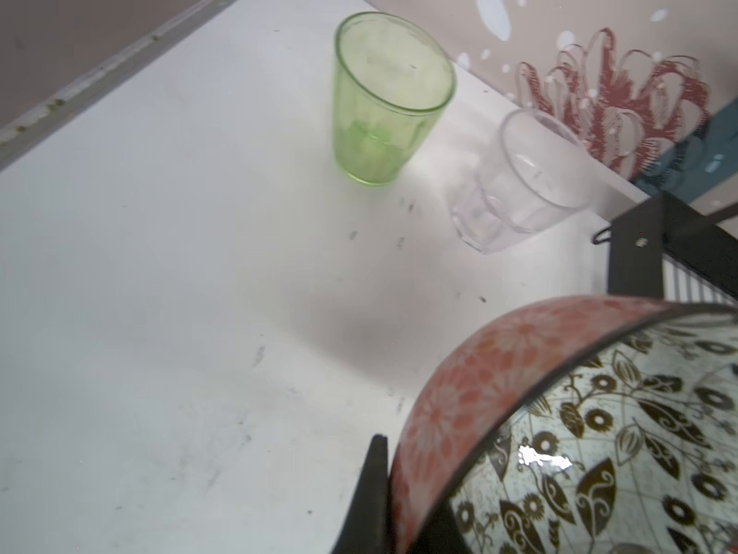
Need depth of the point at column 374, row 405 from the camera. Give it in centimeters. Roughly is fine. 21 centimeters
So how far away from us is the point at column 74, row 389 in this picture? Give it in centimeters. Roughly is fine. 18 centimeters
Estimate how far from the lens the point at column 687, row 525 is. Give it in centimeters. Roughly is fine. 10 centimeters
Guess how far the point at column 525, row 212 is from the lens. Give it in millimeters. 209 millimeters
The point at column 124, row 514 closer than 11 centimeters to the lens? no
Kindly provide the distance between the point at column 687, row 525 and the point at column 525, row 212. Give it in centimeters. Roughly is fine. 16 centimeters
